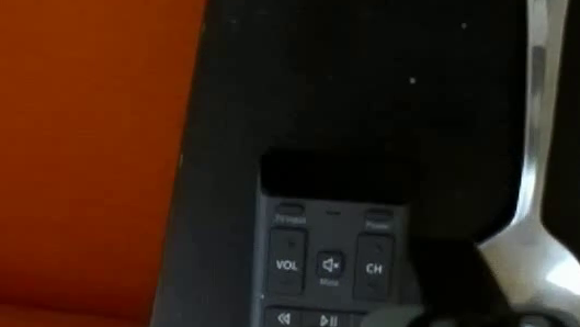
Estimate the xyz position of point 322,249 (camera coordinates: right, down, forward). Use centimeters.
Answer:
(0.9, 2.4, 22.4)

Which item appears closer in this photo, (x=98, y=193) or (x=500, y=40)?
(x=500, y=40)

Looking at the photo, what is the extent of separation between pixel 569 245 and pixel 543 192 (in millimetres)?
19

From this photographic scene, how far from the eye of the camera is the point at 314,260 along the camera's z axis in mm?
224

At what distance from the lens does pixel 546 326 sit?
12.7 centimetres

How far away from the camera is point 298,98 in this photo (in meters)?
0.238

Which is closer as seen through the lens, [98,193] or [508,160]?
[508,160]

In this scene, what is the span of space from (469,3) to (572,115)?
4.4cm

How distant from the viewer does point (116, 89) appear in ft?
2.249

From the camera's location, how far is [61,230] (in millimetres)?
720

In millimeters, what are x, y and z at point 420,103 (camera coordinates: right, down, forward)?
(38, -17, 235)

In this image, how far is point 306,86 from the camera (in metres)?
0.237

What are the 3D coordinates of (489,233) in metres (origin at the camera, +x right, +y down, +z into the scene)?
(0.060, 0.021, 0.242)

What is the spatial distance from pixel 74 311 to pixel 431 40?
23.06 inches

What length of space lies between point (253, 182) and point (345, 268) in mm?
41

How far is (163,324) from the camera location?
25.7 centimetres

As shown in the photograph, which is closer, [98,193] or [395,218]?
[395,218]

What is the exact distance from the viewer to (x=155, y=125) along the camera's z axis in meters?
0.691

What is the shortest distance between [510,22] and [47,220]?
1.869 ft

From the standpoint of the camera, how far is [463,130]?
0.236m

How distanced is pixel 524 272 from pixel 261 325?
0.079m
